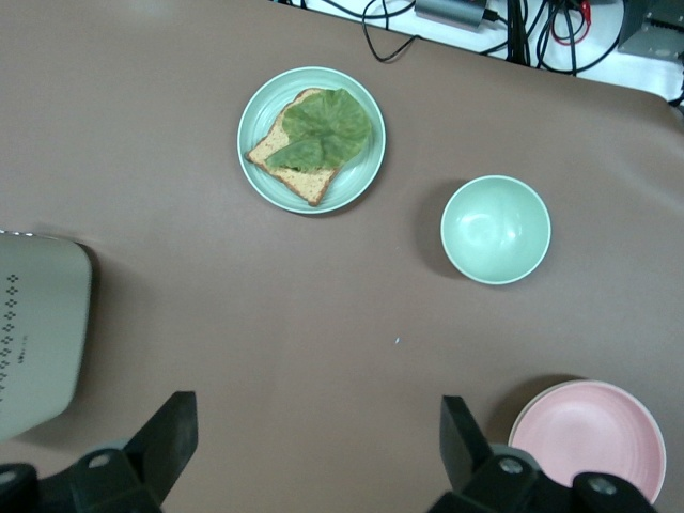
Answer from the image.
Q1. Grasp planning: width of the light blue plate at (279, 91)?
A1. ~200 millimetres

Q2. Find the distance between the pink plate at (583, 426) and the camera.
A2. ~533 millimetres

